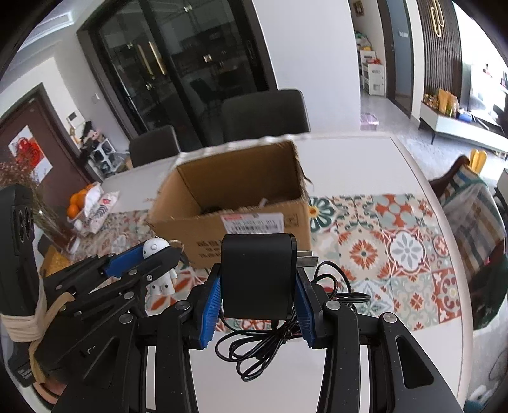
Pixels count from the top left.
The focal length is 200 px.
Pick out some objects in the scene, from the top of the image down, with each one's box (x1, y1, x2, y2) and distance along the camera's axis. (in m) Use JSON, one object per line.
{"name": "dark gray chair", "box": [222, 89, 310, 142], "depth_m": 0.718}
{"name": "dark gray chair", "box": [130, 125, 182, 167], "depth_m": 0.801}
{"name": "cardboard box", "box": [147, 141, 310, 268], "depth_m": 0.390}
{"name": "white plastic bag", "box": [87, 192, 119, 234], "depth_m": 0.587}
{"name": "patterned table runner", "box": [74, 194, 461, 330], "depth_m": 0.294}

